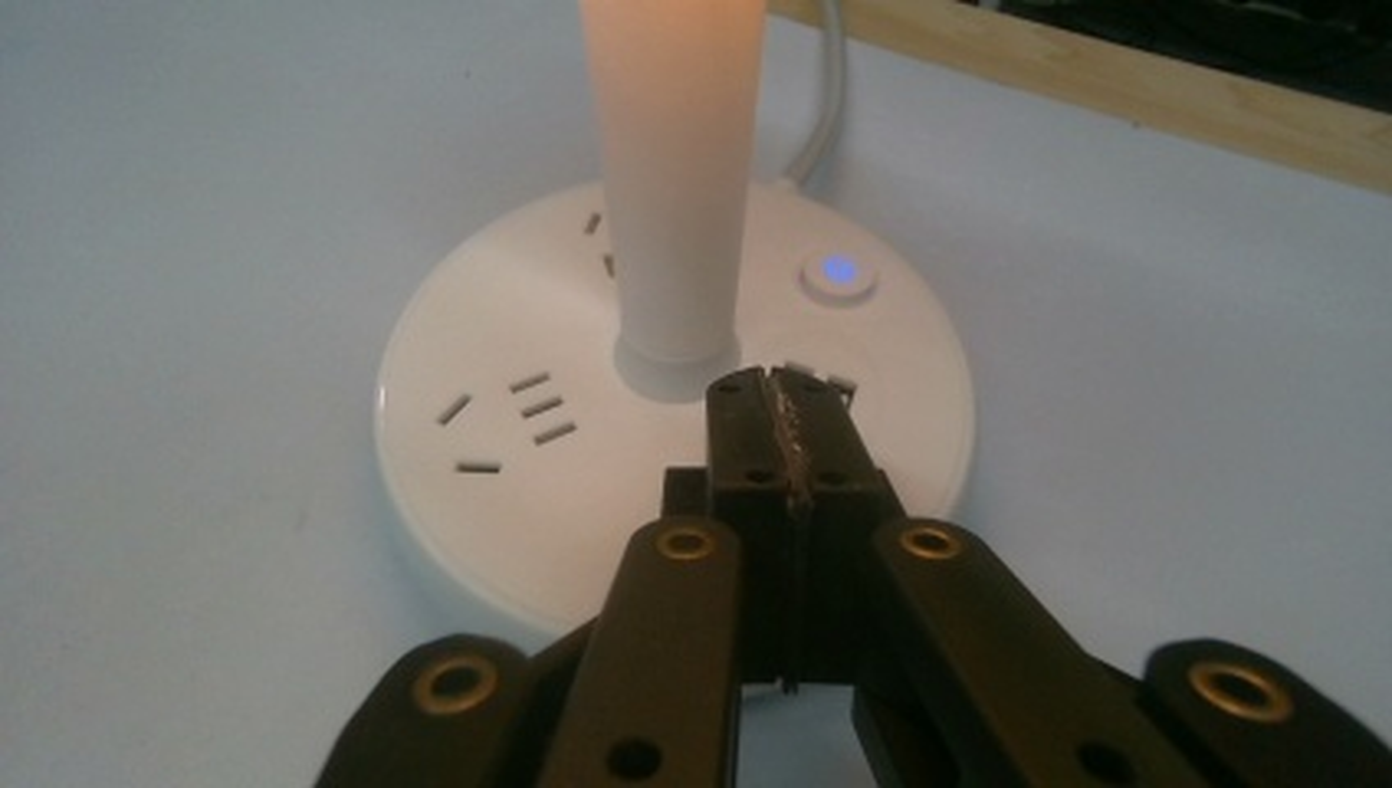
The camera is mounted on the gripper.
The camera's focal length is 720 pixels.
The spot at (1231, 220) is 0.0 cm above the table.
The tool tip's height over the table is 4.4 cm.
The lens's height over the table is 14.0 cm.
